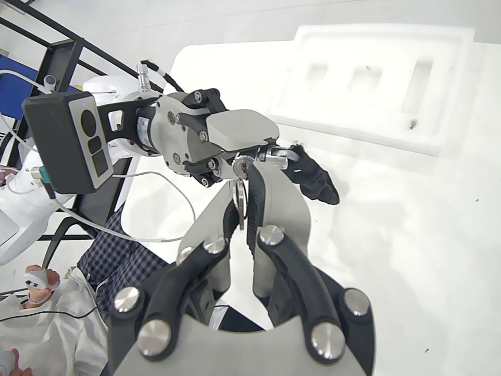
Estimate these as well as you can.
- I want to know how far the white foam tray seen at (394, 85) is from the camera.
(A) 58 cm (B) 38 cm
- B
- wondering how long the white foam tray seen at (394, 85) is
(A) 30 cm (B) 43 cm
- A
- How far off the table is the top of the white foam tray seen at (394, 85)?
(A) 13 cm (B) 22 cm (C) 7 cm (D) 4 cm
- D
